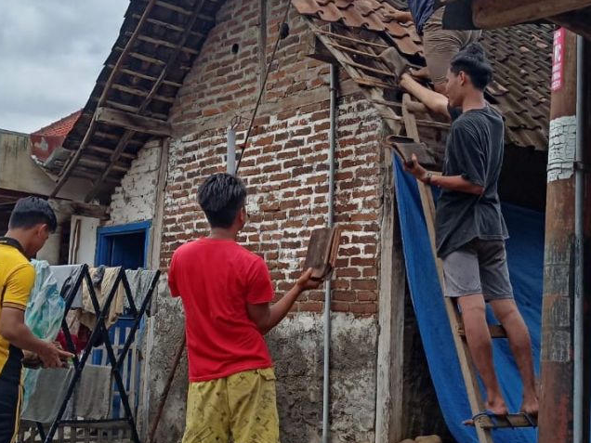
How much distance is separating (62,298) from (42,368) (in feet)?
2.28

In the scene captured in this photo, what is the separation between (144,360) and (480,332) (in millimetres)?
4995

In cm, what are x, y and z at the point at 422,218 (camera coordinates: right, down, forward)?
(92, -2, 626)

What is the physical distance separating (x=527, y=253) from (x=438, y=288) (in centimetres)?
90

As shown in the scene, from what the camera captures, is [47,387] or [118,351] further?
[118,351]

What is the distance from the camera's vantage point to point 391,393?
20.8 feet

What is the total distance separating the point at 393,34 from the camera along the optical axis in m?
6.99

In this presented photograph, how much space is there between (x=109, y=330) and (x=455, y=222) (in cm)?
428

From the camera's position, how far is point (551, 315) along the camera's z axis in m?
4.40

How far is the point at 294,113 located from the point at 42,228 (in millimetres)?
3277

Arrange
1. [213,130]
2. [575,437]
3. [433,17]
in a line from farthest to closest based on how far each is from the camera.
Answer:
[213,130], [433,17], [575,437]

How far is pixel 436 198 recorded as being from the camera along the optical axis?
20.1ft

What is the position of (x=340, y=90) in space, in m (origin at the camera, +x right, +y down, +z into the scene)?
(0.38, -1.11, 7.33)

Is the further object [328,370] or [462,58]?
[328,370]

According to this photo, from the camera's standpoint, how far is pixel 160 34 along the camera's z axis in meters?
9.07

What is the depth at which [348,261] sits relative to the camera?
22.4ft

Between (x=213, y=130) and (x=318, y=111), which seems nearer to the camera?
(x=318, y=111)

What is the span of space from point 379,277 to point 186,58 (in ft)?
13.2

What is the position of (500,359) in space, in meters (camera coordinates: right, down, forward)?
(1.45, 0.98, 6.01)

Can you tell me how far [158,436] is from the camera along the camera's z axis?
8550 millimetres

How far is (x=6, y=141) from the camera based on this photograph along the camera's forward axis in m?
11.0

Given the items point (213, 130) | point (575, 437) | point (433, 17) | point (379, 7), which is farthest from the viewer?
point (213, 130)

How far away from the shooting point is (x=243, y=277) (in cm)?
459
